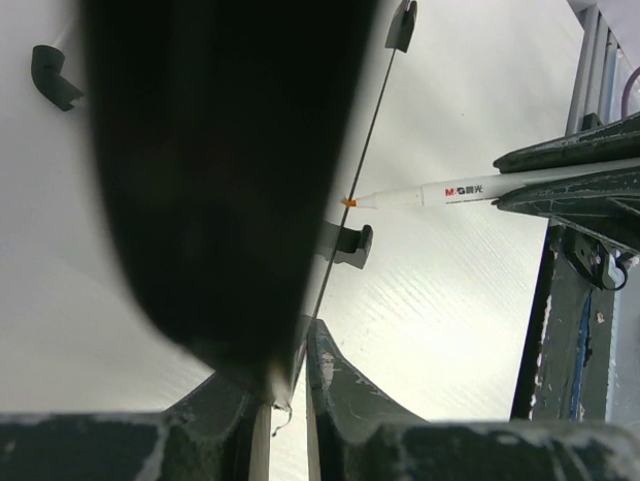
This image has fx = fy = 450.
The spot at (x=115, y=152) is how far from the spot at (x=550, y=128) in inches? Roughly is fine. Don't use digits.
fifteen inches
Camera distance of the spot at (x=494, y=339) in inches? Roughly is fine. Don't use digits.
thirteen inches
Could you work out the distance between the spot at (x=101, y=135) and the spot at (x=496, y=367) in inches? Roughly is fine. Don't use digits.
eleven inches
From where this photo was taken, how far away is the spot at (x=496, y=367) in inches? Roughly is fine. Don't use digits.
thirteen inches
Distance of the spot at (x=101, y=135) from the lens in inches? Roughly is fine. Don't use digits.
seven inches
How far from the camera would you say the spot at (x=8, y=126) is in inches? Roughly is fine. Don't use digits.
six inches
